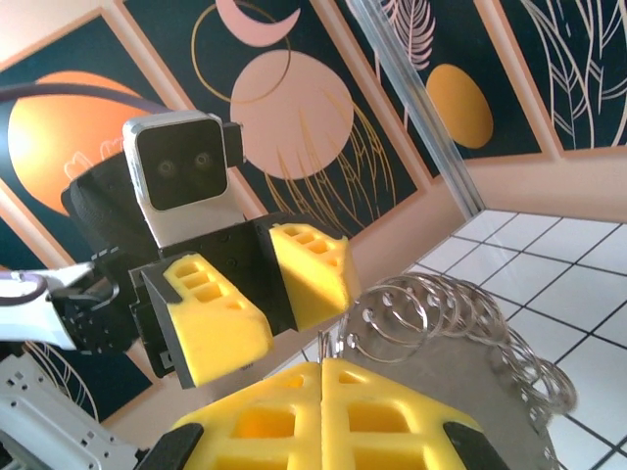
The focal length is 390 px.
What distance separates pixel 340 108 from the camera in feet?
2.646

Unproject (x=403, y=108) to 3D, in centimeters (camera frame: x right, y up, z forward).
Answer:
(19.5, 28.4, 83.7)

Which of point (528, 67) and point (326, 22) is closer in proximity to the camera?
point (528, 67)

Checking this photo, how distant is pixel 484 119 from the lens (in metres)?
0.717

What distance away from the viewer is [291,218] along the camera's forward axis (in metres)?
0.212

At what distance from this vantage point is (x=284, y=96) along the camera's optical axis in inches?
30.50

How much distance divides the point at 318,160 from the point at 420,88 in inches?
10.32

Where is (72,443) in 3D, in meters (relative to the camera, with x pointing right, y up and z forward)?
(-0.262, -0.223, 0.418)

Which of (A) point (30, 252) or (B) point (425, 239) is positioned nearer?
(A) point (30, 252)

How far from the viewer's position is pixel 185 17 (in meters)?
0.707

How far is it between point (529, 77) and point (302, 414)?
66.6cm

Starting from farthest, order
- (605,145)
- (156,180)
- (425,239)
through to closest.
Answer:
1. (425,239)
2. (605,145)
3. (156,180)

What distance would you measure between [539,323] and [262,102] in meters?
0.610

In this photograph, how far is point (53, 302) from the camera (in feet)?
1.007

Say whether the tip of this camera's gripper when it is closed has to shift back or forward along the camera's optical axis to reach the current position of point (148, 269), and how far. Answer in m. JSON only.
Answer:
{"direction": "forward", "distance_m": 0.077}

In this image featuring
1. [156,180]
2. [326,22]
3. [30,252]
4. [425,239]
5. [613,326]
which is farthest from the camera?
[425,239]

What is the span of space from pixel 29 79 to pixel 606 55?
86.6 centimetres

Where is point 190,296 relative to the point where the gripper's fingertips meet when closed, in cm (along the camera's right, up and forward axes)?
(-4.9, 1.2, 5.6)

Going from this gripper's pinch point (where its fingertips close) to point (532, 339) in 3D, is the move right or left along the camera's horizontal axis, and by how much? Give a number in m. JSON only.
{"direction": "right", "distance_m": 0.273}

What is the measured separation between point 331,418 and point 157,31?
0.806 metres

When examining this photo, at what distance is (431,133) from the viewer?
2.766 feet

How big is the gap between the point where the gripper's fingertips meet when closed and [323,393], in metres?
0.021

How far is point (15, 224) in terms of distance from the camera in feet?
2.237

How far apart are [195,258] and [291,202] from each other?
0.636m

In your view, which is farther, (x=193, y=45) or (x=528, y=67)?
(x=193, y=45)

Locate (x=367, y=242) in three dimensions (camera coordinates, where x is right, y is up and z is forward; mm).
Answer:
(121, -7, 862)

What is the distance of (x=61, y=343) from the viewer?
1.038 feet
